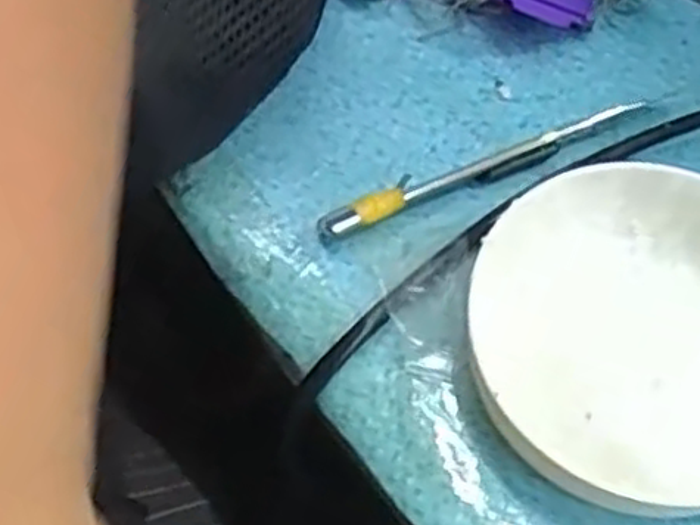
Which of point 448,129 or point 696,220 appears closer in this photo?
point 696,220

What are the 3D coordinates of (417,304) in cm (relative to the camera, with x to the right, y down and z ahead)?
(2.1, 1.3, 30.2)

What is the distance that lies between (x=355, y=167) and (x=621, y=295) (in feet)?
0.332

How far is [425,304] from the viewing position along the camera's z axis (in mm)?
302

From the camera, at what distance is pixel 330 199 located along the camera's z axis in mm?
327

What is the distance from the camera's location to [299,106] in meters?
0.351

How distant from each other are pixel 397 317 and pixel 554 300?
0.049 m

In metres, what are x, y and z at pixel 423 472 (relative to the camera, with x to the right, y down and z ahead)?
(0.021, 0.061, 0.279)

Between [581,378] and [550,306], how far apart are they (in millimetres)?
25

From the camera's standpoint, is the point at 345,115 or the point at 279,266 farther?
the point at 345,115

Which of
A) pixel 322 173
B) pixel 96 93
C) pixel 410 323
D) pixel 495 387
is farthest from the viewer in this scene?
pixel 322 173

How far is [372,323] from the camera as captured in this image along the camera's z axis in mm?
299

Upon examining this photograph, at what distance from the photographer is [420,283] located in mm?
305

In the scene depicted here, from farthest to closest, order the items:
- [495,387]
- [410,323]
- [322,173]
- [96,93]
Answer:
[322,173]
[410,323]
[495,387]
[96,93]

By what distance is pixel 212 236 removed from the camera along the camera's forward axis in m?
0.323

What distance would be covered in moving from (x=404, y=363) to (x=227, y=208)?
0.272 feet

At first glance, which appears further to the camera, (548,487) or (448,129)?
(448,129)

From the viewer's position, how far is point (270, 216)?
32.6 centimetres

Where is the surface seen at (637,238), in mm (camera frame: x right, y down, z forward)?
(92, -8, 308)

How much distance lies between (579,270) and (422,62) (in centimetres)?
11.3

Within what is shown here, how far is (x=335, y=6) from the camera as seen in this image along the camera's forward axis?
0.378 m

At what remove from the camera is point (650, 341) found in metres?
0.284

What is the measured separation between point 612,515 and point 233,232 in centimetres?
14.8
